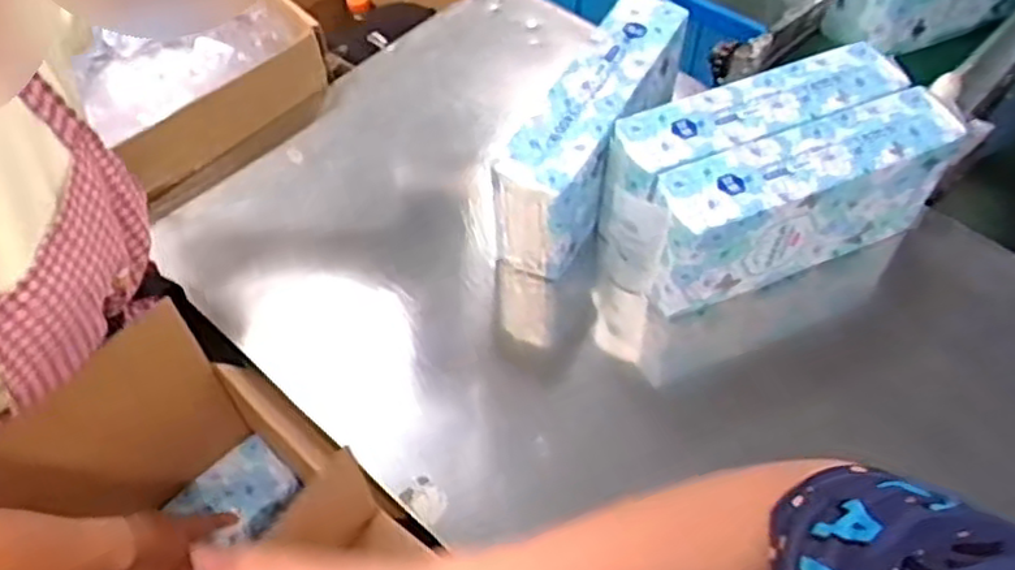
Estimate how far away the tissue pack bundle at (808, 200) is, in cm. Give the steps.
Edge pixels: (666, 239), (965, 135)
Actual span ≈ 37.1 cm
Apparent span = √((965 - 666)² + (239 - 135)²) = 317 px
Focal length ≈ 830 px
Distance = focal length · actual span / apparent span = 830 · 37.1 / 317 = 97.1 cm
